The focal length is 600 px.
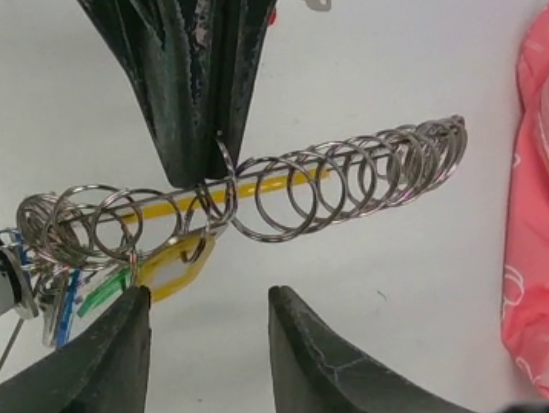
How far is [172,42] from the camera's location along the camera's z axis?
0.11 meters

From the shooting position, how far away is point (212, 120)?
0.12 meters

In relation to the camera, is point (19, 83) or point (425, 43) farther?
point (425, 43)

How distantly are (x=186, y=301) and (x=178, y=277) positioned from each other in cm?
18.1

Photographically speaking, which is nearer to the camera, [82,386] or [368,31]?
[82,386]

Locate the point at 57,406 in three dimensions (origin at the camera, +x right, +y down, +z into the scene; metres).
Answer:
(-0.027, 0.025, 0.072)

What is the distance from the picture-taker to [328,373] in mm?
90

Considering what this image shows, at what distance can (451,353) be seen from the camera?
396 mm

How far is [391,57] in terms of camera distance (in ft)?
1.46

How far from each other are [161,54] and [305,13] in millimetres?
326

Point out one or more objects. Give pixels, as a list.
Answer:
- keyring [256,186]

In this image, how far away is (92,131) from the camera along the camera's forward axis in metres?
0.33

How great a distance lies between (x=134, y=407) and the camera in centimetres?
11.3

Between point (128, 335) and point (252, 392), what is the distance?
0.24 metres

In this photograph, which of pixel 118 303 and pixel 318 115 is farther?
pixel 318 115

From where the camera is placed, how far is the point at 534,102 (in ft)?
1.53

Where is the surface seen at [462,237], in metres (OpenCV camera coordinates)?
(0.129, 0.022, 0.426)

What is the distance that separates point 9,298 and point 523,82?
0.43 meters
